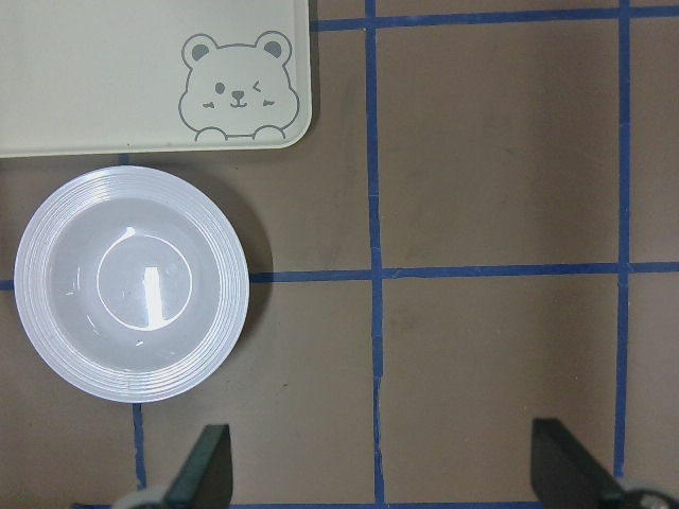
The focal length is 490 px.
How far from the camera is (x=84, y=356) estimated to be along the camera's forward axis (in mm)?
468

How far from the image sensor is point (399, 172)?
1.548 feet

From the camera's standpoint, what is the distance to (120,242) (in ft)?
1.567

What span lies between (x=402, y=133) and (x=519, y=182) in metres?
0.121

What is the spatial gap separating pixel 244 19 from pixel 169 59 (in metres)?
0.081

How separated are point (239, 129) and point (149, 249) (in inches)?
5.77

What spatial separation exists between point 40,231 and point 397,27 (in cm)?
38.4

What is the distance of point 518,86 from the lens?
46.2cm

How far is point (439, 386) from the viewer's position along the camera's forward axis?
1.597 feet

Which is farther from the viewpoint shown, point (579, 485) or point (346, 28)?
point (346, 28)

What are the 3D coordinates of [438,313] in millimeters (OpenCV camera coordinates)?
(91, 61, 481)

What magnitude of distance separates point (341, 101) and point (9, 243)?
36.0 centimetres

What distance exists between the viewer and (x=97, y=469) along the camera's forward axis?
0.504m

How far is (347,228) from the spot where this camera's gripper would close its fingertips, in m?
0.328

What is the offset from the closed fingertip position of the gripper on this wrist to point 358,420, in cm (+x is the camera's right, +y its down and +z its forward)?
(0.1, 11.0, 33.2)

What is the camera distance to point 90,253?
475 mm

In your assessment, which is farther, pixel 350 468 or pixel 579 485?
pixel 350 468

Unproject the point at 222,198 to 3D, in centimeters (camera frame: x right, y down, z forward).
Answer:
(-12.1, -5.1, 47.9)

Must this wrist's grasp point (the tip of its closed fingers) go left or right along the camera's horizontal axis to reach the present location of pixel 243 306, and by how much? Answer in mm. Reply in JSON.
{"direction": "left", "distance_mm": 107}

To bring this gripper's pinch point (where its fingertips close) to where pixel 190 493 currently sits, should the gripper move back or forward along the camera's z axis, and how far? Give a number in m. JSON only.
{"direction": "back", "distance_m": 0.049}

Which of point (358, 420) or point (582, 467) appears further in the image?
point (358, 420)

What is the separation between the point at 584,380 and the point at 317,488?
28.7 centimetres

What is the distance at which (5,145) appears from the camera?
0.477m

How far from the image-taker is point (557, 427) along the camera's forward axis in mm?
139

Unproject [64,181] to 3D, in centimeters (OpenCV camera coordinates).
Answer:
(-27.8, -6.8, 48.2)
